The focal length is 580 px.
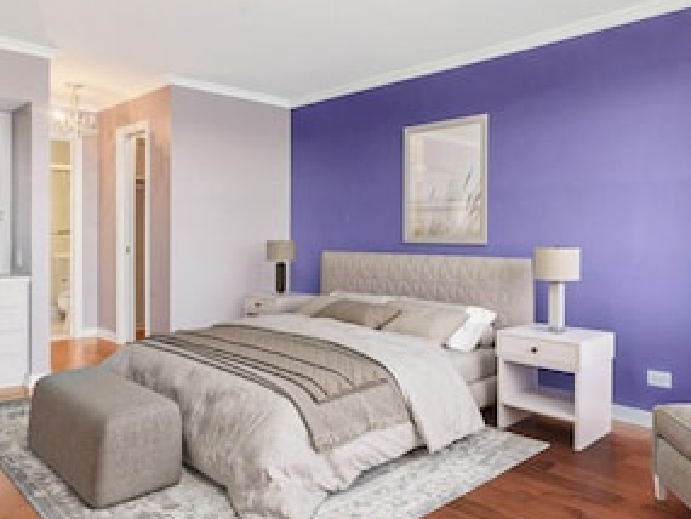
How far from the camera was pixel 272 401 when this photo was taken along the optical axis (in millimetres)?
2793

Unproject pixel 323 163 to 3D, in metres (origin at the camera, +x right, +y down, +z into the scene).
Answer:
(-0.15, -1.01, 6.04)

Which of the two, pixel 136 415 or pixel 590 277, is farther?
pixel 590 277

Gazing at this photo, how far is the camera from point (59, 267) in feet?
24.8

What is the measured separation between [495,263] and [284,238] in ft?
9.41

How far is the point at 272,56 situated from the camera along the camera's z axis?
484 cm

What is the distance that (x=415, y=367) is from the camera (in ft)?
10.7

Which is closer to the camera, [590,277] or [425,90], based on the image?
[590,277]

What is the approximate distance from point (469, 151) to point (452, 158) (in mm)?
182

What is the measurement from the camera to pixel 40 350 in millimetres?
5156

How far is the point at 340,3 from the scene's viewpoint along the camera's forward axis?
11.9 ft

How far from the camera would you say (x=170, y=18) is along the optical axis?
13.3ft

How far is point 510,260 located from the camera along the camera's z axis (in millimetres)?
4131

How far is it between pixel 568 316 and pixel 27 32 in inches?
171

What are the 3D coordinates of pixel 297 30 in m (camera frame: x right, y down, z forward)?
(-0.30, -1.65, 4.16)

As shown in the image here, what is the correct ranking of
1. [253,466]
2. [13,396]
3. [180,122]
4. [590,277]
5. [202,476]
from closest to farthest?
1. [253,466]
2. [202,476]
3. [590,277]
4. [13,396]
5. [180,122]

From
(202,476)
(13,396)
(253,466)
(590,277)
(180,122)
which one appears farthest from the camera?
(180,122)

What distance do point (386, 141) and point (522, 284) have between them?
1.96m

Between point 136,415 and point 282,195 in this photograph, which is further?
point 282,195

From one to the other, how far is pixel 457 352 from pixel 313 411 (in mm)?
1317

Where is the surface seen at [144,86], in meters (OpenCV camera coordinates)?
(-1.85, -1.71, 5.95)

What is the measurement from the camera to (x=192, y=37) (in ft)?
14.5

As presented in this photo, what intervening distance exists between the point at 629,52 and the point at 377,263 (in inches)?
107
